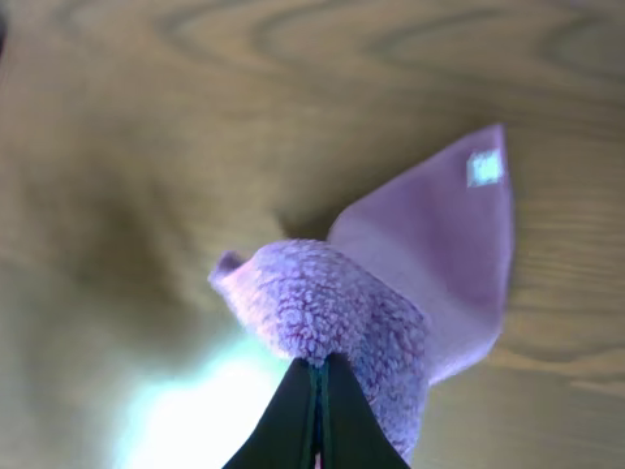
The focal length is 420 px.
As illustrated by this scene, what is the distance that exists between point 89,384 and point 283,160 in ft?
0.881

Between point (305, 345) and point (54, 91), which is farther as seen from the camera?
point (54, 91)

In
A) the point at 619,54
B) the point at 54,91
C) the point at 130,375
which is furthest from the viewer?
the point at 54,91

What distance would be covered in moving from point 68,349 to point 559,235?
1.427 feet

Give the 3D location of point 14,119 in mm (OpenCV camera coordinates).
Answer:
(-291, -113, 412)

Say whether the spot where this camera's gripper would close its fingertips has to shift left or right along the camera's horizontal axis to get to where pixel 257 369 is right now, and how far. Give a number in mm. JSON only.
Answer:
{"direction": "left", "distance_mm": 48}

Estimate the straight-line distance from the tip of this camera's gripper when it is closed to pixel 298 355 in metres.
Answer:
0.009

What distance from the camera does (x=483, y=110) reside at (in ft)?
1.112

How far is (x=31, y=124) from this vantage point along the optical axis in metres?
0.409

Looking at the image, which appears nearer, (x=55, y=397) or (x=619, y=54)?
(x=619, y=54)

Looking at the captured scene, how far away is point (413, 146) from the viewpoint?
34.7 cm

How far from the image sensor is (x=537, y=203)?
0.328 meters

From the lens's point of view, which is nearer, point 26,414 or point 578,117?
point 578,117

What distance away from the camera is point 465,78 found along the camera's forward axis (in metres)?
0.343

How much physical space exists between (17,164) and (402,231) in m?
0.371

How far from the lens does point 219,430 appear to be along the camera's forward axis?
362 mm

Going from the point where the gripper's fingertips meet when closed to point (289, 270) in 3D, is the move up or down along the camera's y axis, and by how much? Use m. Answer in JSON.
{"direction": "up", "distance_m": 0.025}

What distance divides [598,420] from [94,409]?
419 mm

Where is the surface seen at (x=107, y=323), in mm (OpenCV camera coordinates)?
(-186, 81, 384)

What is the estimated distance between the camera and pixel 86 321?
38.8cm

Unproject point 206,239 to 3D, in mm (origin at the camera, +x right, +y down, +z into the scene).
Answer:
(-93, 4, 373)

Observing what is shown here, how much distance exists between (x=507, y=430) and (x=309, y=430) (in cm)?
32.2

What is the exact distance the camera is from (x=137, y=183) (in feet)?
1.269

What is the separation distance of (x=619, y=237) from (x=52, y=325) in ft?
1.603

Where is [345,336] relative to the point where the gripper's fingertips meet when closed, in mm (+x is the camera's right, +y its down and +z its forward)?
(7, -10, 4)

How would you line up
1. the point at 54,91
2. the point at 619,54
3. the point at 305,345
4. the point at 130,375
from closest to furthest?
1. the point at 305,345
2. the point at 619,54
3. the point at 130,375
4. the point at 54,91

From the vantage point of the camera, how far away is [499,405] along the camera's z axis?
0.326 m
